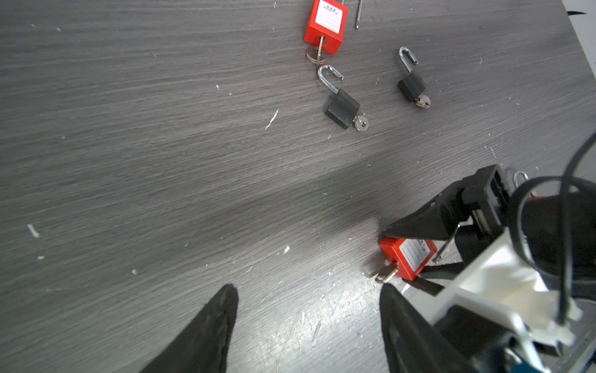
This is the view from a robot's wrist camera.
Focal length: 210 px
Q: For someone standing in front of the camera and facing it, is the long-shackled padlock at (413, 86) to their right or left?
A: left
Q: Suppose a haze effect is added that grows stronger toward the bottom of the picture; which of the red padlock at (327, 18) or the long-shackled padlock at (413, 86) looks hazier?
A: the long-shackled padlock
